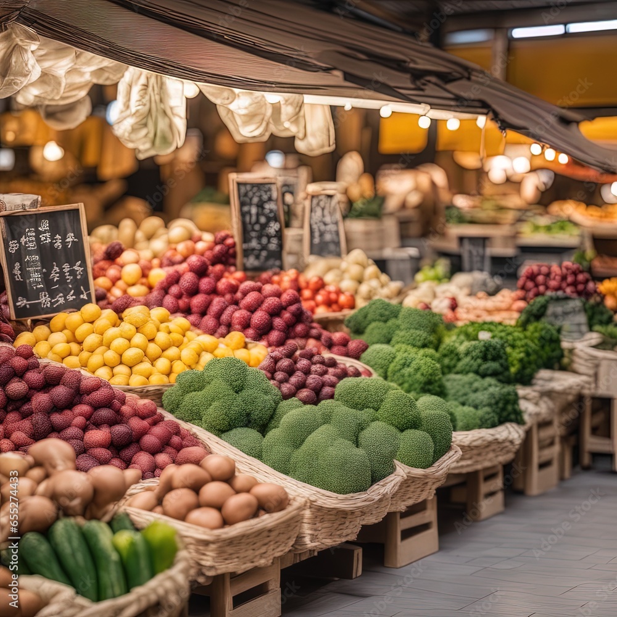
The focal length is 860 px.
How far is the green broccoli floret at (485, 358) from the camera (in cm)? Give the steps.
Edges: (453, 372), (509, 371)
Physical size ~ 34.0 cm
Apparent size = sqrt((509 - 453)**2 + (372 - 371)**2) = 56 px
Depth = focal length * physical size / apparent size = 860 * 34.0 / 56 = 522.1 cm
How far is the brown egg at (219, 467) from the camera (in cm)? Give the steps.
Edges: (199, 466), (235, 466)
Physical size ~ 12.3 cm
Apparent size = 235 - 199 = 36 px
Depth = focal length * physical size / apparent size = 860 * 12.3 / 36 = 293.8 cm
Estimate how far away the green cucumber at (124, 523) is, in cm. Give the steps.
Edges: (122, 511), (133, 530)
Physical size ~ 6.8 cm
Apparent size = sqrt((133 - 122)**2 + (530 - 511)**2) = 22 px
Depth = focal length * physical size / apparent size = 860 * 6.8 / 22 = 265.8 cm
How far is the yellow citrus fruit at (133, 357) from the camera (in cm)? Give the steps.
Edges: (122, 362), (142, 350)
Physical size ~ 10.9 cm
Apparent size = sqrt((142 - 122)**2 + (362 - 350)**2) = 23 px
Depth = focal length * physical size / apparent size = 860 * 10.9 / 23 = 407.6 cm
